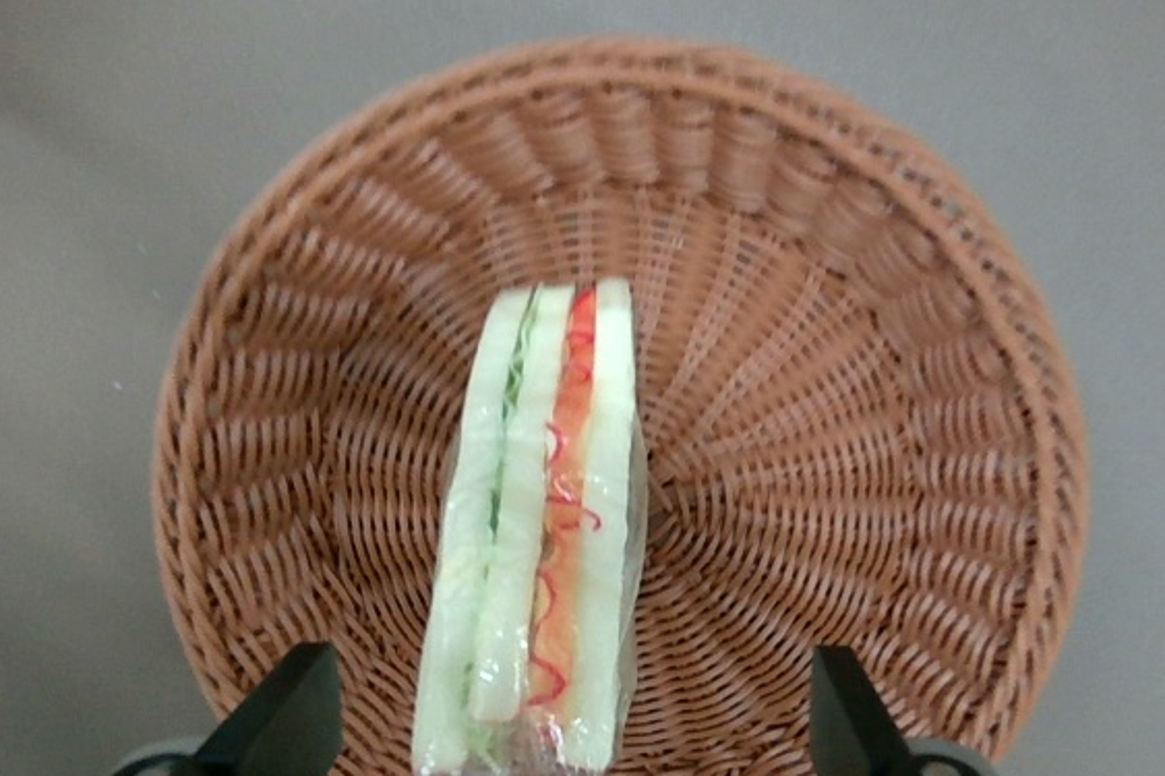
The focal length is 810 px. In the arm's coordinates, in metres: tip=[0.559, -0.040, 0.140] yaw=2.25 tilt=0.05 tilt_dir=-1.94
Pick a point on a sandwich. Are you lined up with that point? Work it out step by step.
Sandwich: pixel (536, 536)
Going straight down, the gripper lands at: (594, 595)
Gap right in the image ~ -0.016 m
Gap up in the image ~ 0.013 m
Image right, in the arm's axes = (cos(yaw), sin(yaw)) = (cos(2.25), sin(2.25)) = (-0.628, 0.778)
Image up, in the arm's axes = (-sin(yaw), cos(yaw)) = (-0.778, -0.628)
Move = gap right * image right + gap up * image up = -0.016 * (-0.628, 0.778) + 0.013 * (-0.778, -0.628) = (0.000, -0.021) m
Goal = tip + move = (0.559, -0.040) + (0.000, -0.021) = (0.559, -0.061) m
Length of the move = sqrt(0.000**2 + (-0.021)**2) = 0.021 m
Lined up (within 0.02 m)? 0.021 >= 0.02, so no
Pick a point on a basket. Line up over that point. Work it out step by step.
Basket: pixel (882, 307)
Going straight down, the gripper lands at: (594, 595)
Gap right in the image ~ 0.094 m
Gap up in the image ~ 0.068 m
Image right, in the arm's axes = (cos(yaw), sin(yaw)) = (cos(2.25), sin(2.25)) = (-0.628, 0.778)
Image up, in the arm's axes = (-sin(yaw), cos(yaw)) = (-0.778, -0.628)
Move = gap right * image right + gap up * image up = 0.094 * (-0.628, 0.778) + 0.068 * (-0.778, -0.628) = (-0.112, 0.030) m
Goal = tip + move = (0.559, -0.040) + (-0.112, 0.030) = (0.447, -0.010) m
Length of the move = sqrt((-0.112)**2 + 0.030**2) = 0.116 m
Lined up before the move (within 0.02 m)? 0.116 >= 0.02, so no
